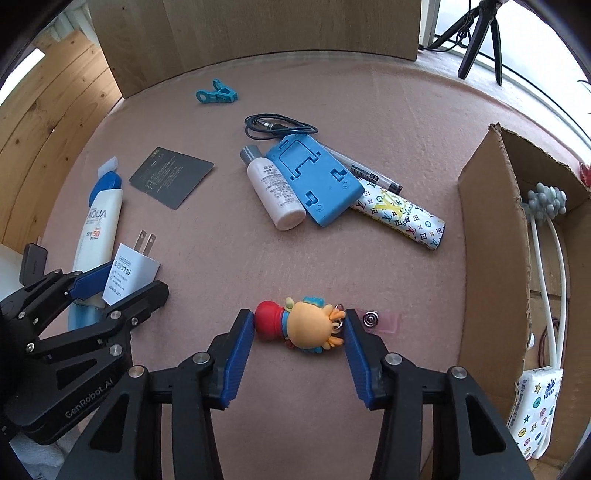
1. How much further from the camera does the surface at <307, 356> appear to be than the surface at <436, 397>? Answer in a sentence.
Depth-wise, the surface at <307, 356> exceeds the surface at <436, 397> by 6 centimeters.
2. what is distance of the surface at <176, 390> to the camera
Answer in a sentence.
The range from the camera to the surface at <176, 390> is 6 centimeters.
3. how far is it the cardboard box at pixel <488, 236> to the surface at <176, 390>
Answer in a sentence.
Going straight from the cardboard box at pixel <488, 236> to the surface at <176, 390> covers 16 centimeters.
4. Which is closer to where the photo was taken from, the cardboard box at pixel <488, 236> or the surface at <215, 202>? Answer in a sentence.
Of the surface at <215, 202> and the cardboard box at pixel <488, 236>, the one nearer the lens is the cardboard box at pixel <488, 236>.
